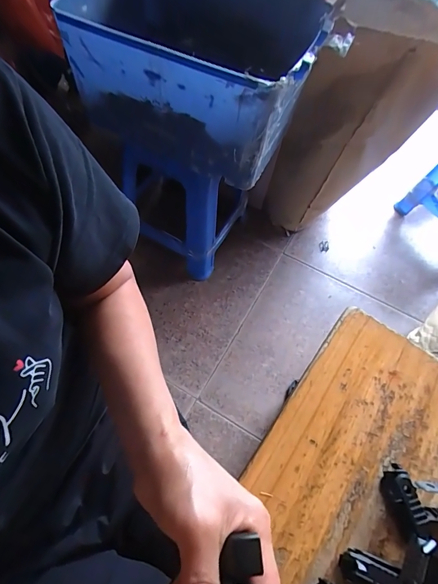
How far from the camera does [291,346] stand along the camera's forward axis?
1.120 m

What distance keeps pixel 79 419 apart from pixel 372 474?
0.273 meters

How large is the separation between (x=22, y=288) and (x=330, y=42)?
0.753m

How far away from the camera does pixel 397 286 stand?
4.210ft

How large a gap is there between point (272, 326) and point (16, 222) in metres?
1.009

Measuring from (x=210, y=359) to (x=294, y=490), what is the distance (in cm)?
80.2

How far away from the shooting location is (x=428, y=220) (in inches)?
55.24

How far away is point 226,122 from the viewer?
66.2cm

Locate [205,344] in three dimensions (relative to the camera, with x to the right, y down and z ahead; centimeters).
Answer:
(-4.3, 16.2, 109.7)

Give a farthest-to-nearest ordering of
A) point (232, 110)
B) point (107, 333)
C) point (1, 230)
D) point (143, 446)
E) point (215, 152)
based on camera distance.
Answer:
point (215, 152) > point (232, 110) > point (107, 333) > point (143, 446) > point (1, 230)

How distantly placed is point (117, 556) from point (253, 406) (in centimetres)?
69.8

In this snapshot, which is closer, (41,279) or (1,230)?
(1,230)

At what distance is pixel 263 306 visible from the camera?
118.5 cm

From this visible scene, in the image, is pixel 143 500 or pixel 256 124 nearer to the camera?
pixel 143 500

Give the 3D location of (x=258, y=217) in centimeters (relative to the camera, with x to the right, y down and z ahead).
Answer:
(14.6, -28.0, 134.1)

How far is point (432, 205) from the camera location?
1364 millimetres

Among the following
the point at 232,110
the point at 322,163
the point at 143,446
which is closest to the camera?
the point at 143,446

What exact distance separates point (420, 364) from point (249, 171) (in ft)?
1.803

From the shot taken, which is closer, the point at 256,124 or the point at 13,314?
the point at 13,314

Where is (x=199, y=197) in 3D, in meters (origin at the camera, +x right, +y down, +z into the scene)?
(-0.051, -0.246, 0.920)

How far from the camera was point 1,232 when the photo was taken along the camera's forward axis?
0.617 feet

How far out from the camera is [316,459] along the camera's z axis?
0.287m

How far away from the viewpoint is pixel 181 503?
0.203m
